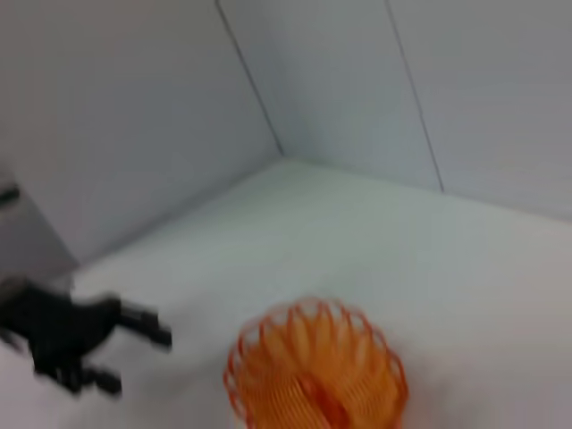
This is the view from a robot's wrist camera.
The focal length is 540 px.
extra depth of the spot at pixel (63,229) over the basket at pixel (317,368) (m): 0.390
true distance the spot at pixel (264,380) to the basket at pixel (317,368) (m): 0.046
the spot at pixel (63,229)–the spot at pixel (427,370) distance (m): 0.637
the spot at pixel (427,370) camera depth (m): 0.427
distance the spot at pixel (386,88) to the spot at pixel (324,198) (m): 0.194
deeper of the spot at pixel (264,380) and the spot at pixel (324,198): spot at pixel (324,198)
